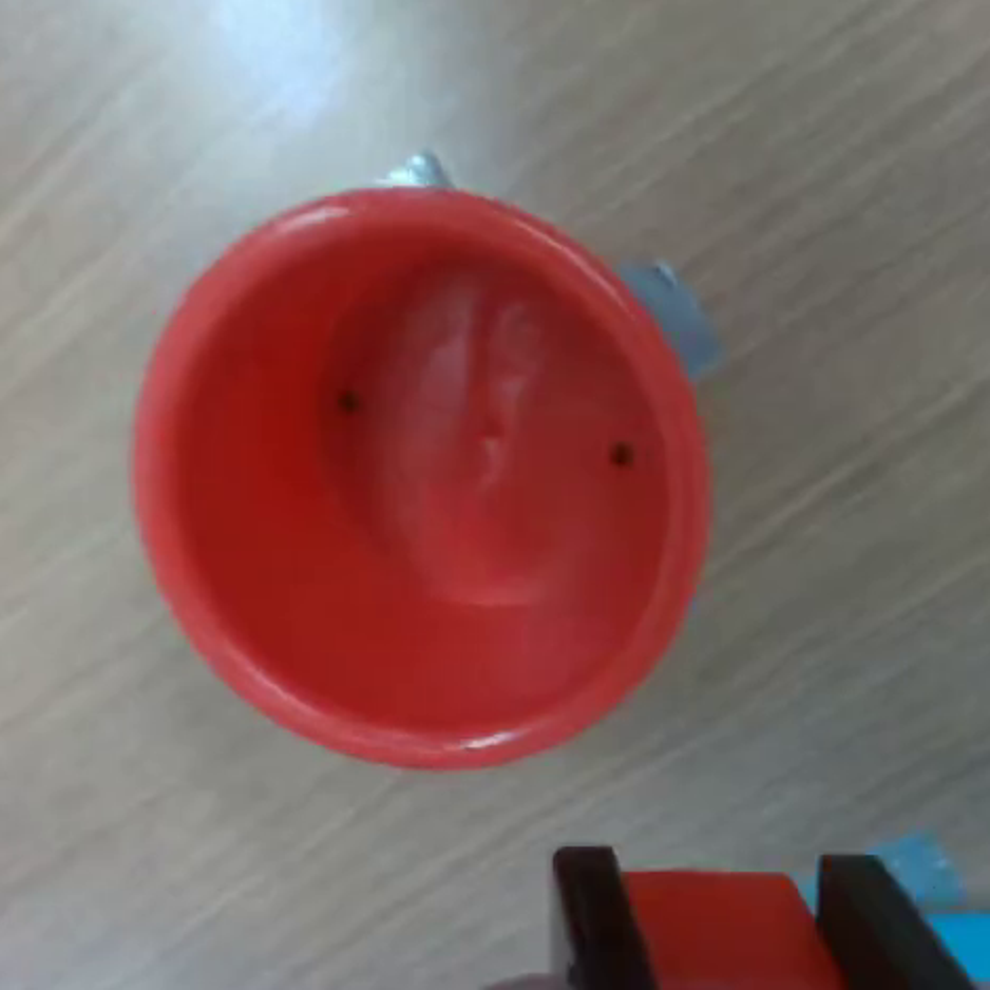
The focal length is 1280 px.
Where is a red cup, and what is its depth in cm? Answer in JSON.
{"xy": [421, 471], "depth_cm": 27.7}
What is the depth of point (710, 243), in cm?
26.0
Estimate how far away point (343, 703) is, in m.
0.223
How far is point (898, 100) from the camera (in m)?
0.248
